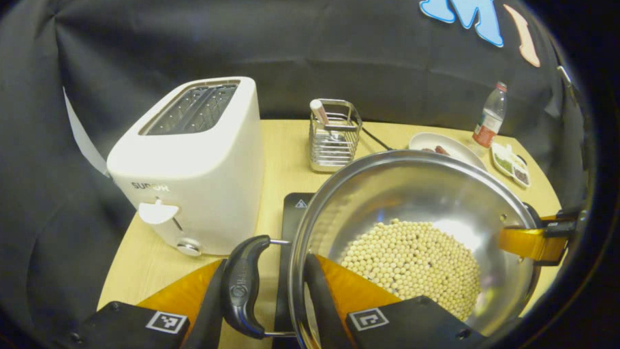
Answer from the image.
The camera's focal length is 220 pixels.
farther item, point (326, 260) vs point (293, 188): point (293, 188)
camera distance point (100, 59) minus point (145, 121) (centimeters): 7.2
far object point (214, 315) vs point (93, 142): point (93, 142)
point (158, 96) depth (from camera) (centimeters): 39.6
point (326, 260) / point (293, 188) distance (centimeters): 23.5
